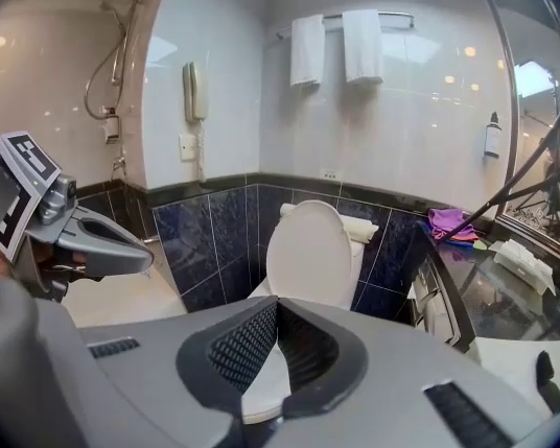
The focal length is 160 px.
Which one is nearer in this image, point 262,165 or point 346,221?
point 346,221

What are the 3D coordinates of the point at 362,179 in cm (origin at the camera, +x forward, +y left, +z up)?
(59.7, -34.0, 18.5)

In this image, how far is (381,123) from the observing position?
1.580 ft

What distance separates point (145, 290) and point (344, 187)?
43.61 inches

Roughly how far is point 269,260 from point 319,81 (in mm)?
780

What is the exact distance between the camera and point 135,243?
141 millimetres

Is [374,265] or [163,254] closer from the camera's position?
[163,254]

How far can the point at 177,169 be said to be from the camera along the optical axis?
0.477 meters

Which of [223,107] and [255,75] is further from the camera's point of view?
[255,75]

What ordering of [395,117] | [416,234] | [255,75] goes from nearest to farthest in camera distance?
[395,117] → [416,234] → [255,75]

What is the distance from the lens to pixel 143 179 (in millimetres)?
412

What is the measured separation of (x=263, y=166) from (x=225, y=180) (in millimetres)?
249

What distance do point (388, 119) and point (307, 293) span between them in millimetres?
756

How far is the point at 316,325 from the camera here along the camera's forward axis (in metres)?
0.073

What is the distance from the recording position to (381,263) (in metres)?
0.659

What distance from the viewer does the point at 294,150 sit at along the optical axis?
0.708 meters

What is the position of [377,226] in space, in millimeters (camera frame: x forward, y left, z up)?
(589, -401, -10)

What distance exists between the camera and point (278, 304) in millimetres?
103

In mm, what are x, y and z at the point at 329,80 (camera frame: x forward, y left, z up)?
(509, -211, 602)

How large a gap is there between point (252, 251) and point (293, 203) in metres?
0.428

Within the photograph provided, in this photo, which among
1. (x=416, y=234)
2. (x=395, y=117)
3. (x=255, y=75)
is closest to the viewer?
(x=395, y=117)

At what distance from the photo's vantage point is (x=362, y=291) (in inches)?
29.80

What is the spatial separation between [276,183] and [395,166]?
1.839 feet
